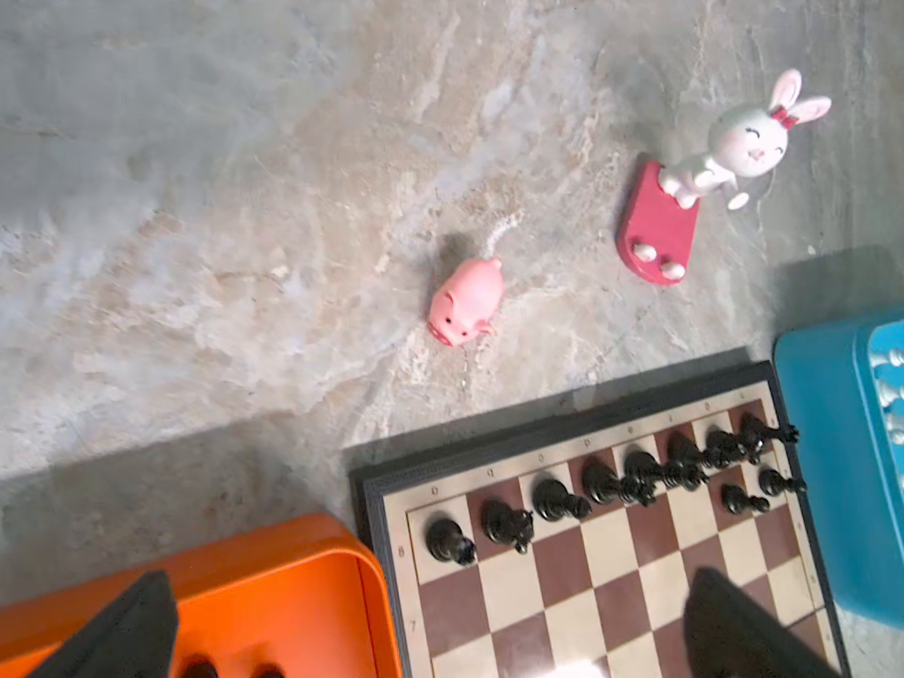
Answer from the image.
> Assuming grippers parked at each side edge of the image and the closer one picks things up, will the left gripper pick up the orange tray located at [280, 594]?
yes
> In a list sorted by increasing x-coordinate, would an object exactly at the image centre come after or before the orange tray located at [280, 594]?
after
